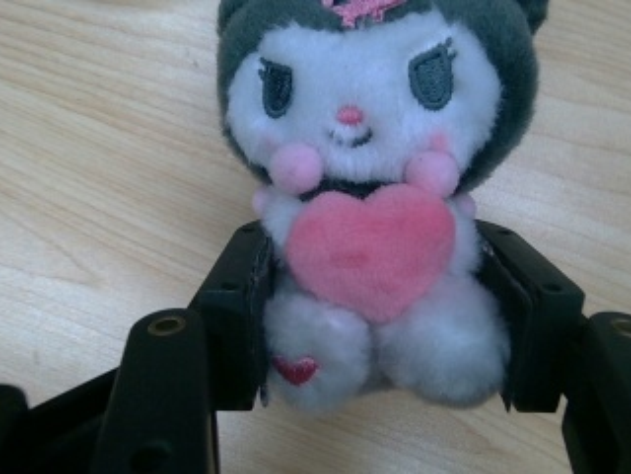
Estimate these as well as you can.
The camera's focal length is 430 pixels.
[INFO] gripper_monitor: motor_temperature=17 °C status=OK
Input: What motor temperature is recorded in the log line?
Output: The recorded motor temperature is 17 °C.
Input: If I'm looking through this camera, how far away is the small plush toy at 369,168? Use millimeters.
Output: ~79 mm.
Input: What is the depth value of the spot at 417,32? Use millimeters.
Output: ~72 mm.
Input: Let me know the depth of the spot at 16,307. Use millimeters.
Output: ~141 mm.
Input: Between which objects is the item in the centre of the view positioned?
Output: Between two black gripper jaws.
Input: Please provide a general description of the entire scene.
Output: A plush character with a dark hood, a white face and a pink heart held at its chest is positioned between the black jaws of a gripper. Behind it is a light surface with a wood-grain pattern. No other separate objects are plainly visible.
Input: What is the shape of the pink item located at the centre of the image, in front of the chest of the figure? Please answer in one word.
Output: Heart
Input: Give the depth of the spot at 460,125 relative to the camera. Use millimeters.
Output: ~76 mm.
